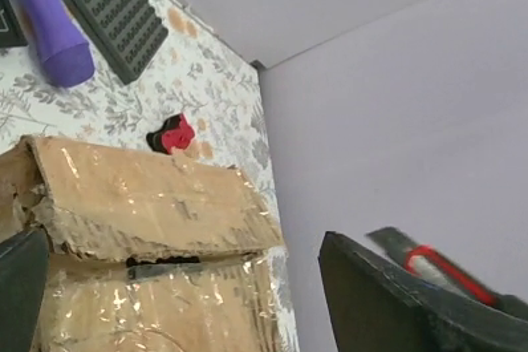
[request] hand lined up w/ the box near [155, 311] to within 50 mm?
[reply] No.
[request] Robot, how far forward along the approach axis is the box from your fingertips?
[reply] 13 mm.
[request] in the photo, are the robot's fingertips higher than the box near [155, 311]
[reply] Yes.
